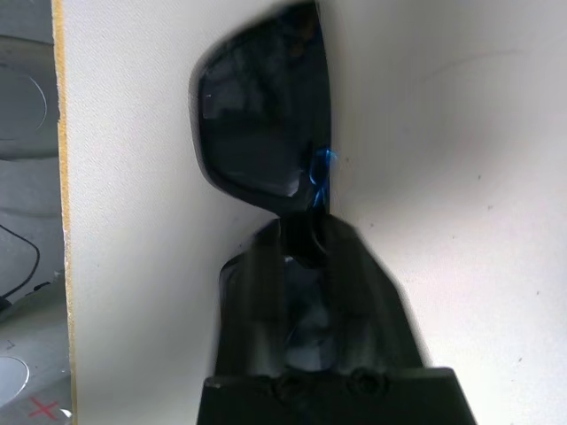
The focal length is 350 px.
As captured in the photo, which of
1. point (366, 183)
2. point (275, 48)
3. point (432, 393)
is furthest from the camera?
point (366, 183)

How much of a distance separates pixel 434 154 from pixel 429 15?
0.05 meters

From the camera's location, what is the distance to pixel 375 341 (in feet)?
0.26

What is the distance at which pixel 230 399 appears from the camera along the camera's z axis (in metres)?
0.06

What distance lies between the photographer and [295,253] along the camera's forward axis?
0.427 ft

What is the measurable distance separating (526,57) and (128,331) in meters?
0.21

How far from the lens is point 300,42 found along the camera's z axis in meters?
0.12

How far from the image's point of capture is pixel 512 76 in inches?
5.39

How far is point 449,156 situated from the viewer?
0.476ft

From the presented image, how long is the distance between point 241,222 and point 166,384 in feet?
0.31

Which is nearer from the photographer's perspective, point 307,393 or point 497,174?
point 307,393

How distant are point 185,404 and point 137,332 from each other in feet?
0.15

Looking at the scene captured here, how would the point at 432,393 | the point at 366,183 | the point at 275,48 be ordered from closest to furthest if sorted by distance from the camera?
the point at 432,393 → the point at 275,48 → the point at 366,183

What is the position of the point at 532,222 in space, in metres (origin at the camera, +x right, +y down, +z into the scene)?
(0.111, 0.004, 0.151)

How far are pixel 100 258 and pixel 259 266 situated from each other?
0.317 ft

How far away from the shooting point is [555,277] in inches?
6.17

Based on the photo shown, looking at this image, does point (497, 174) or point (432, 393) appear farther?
point (497, 174)

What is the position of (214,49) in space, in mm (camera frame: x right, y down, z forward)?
(-24, -62, 131)

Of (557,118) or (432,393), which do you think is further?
(557,118)

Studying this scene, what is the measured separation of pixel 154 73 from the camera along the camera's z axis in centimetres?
14.0

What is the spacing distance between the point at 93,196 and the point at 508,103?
179 millimetres

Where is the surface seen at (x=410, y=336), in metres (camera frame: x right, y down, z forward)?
(0.030, 0.028, 0.079)

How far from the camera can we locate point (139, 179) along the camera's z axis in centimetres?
15.1
